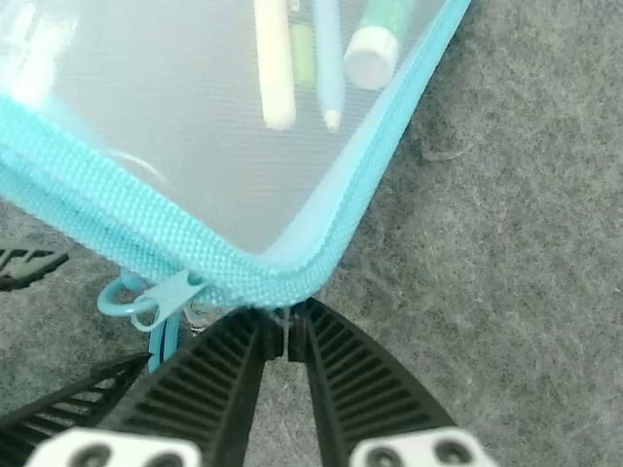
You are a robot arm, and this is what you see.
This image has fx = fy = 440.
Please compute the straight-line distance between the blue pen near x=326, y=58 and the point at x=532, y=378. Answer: 18.5 centimetres
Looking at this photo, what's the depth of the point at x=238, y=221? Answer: 17.8 centimetres
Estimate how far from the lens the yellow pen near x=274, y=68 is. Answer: 19.1 centimetres
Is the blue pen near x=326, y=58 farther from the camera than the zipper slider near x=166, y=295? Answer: Yes
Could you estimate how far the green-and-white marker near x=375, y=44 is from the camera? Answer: 19.3 centimetres
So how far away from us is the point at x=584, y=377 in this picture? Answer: 22.5 centimetres
